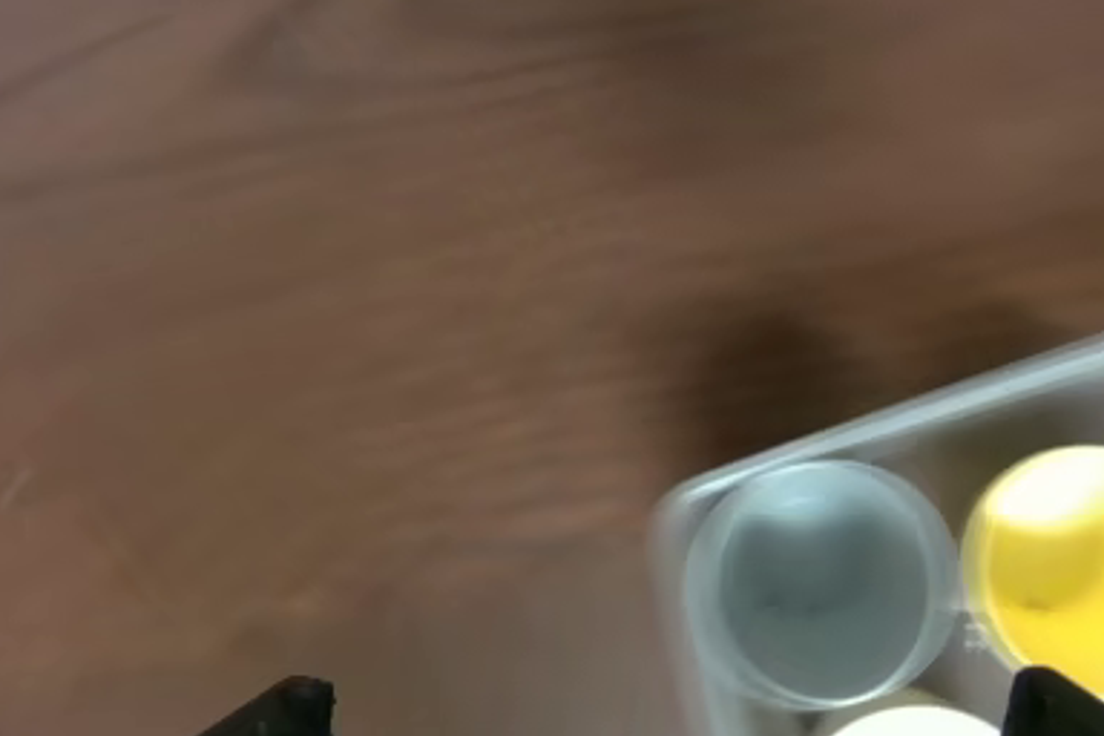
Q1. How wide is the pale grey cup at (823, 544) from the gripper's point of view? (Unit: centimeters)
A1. 8.7

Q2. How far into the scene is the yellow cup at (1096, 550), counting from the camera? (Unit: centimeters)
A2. 30.1

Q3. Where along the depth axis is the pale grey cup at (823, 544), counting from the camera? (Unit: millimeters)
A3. 310

